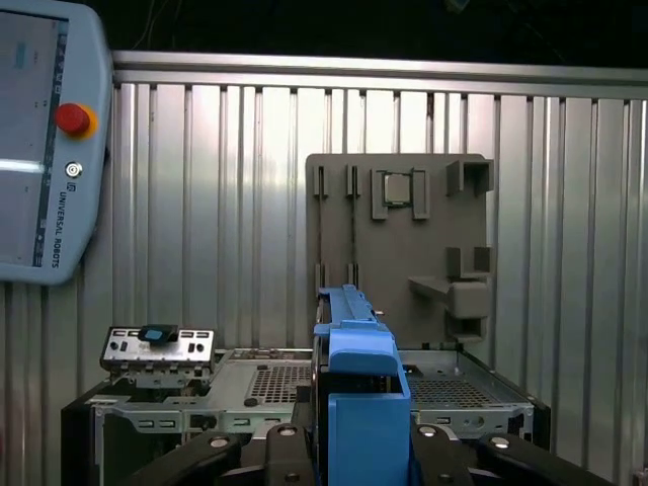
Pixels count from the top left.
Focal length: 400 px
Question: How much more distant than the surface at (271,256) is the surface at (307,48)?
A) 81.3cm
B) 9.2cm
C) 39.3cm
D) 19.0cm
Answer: A

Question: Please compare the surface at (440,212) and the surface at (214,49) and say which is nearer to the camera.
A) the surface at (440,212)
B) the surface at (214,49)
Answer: A

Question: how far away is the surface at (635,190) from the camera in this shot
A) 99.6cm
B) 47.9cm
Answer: B

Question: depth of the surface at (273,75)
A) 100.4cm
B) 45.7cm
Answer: B

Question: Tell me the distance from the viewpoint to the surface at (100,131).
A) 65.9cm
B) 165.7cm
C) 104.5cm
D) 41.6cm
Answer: D

